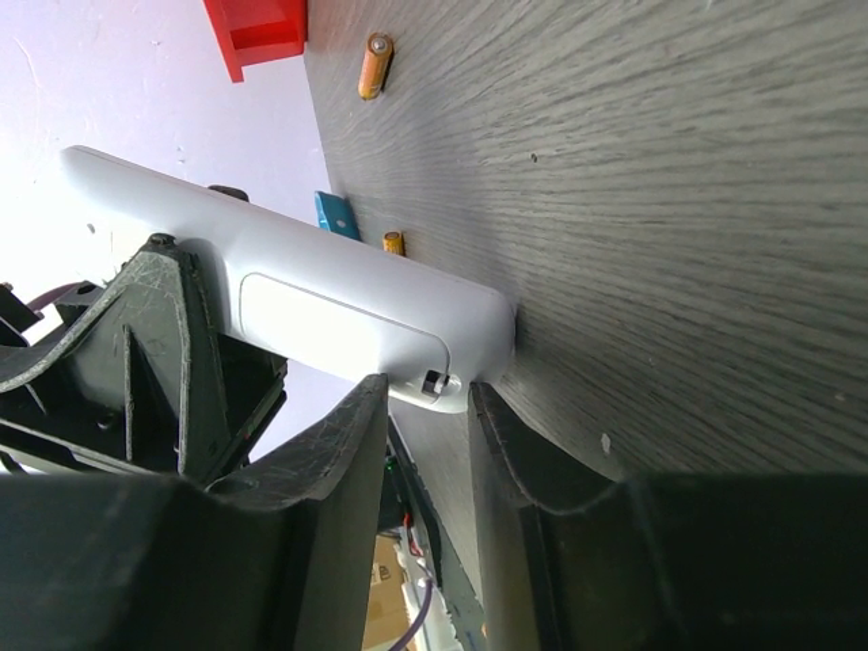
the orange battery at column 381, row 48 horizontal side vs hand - left
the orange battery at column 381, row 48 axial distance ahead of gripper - 13.2 cm
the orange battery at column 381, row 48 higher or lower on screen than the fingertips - higher
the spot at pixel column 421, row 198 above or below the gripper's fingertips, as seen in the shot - above
